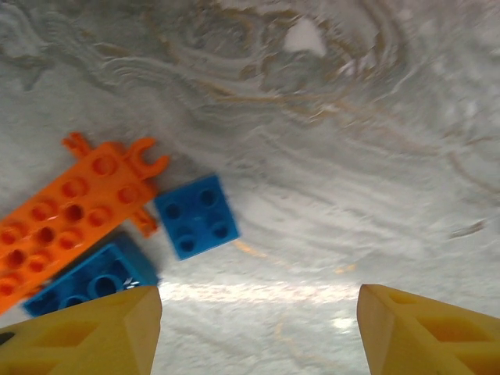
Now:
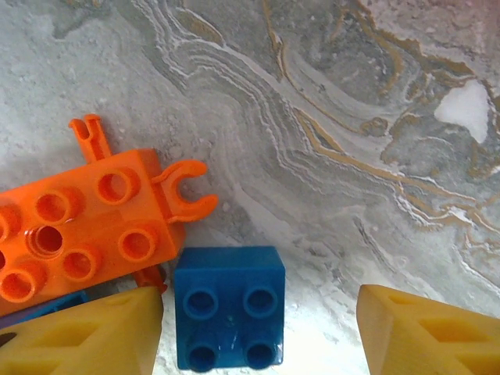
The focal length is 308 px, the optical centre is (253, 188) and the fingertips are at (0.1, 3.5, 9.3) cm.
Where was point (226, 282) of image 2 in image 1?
[185, 194]
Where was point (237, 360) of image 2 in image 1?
[211, 240]
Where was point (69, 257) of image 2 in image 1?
[90, 216]
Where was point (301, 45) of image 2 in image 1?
[180, 38]
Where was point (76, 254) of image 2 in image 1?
[93, 213]
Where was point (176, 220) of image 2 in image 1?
[147, 177]
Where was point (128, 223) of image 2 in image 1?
[117, 185]
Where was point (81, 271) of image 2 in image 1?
[100, 223]
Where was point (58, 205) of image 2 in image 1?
[72, 188]
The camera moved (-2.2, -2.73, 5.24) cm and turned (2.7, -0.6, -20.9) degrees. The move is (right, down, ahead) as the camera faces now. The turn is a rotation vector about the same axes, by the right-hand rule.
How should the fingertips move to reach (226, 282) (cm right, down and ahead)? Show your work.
Match in image 1: (185, 194)
Lens distortion: small
With the camera's turn undone = (185, 194) rotated by (-2.7, 0.6, 20.9) degrees = (188, 184)
Parallax in y = 184 - 282 = -98 px
Pixels from centre = 184 - 188 = -4 px
Depth = (focal length · move down - pixels from centre · move ahead) / parallax = (308 · (-2.73) - (-4) · 5.24) / (-98) = (-840.84 - (-20.96)) / (-98) = -819.88 / (-98) = 8.4 cm
Right of the camera = (x - centre x) · depth / focal length = (226 - 253) · 8.4 / 308 = -0.7 cm
Down from the camera = (y - centre y) · depth / focal length = (282 - 188) · 8.4 / 308 = 2.6 cm
Offset = (right, down, depth) - fingertips = (-0.7, 2.6, 8.4) - (0.1, 3.5, 9.3) = (-0.8, -0.9, -0.9) cm
Between the fingers? maybe
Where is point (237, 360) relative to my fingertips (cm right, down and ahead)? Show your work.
Match in image 1: (211, 240)
Lens distortion: small
With the camera's turn undone = (211, 240) rotated by (-2.7, 0.6, 20.9) degrees = (195, 237)
Parallax in y = 237 - 360 = -123 px
Pixels from centre = 237 - 188 = 49 px
Depth = (focal length · move down - pixels from centre · move ahead) / parallax = (308 · (-2.73) - 49 · 5.24) / (-123) = (-840.84 - 256.76) / (-123) = -1097.6 / (-123) = 8.9 cm
Right of the camera = (x - centre x) · depth / focal length = (237 - 253) · 8.9 / 308 = -0.5 cm
Down from the camera = (y - centre y) · depth / focal length = (360 - 188) · 8.9 / 308 = 5.0 cm
Offset = (right, down, depth) - fingertips = (-0.5, 5.0, 8.9) - (0.1, 3.5, 9.3) = (-0.6, 1.5, -0.4) cm
Between the fingers? maybe
